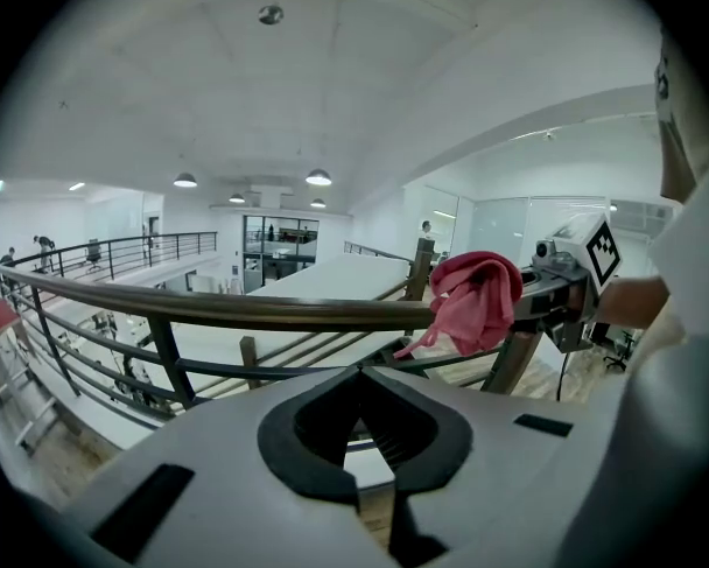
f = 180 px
The camera is separated from the spot at 262,175 by 5.5 metres.
The depth at the spot at 201,307 is 0.4 metres.
Of the spot at 395,270 and the spot at 299,236, the one sitting further away is the spot at 299,236.
